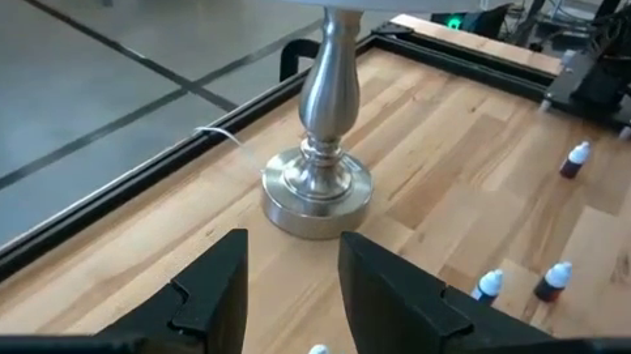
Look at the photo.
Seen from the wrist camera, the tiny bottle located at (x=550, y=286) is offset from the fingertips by 27 cm right.
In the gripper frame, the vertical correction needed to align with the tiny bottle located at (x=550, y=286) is 18 cm down.
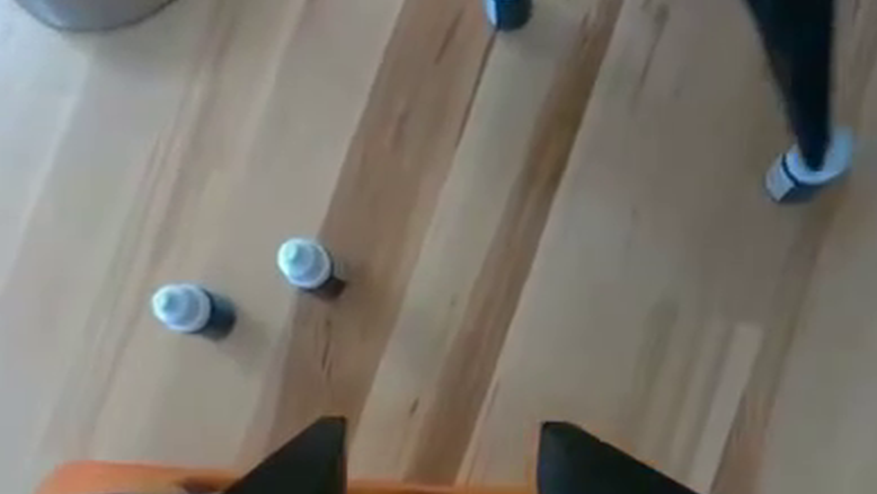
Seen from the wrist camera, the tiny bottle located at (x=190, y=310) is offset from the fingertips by 9 cm left.
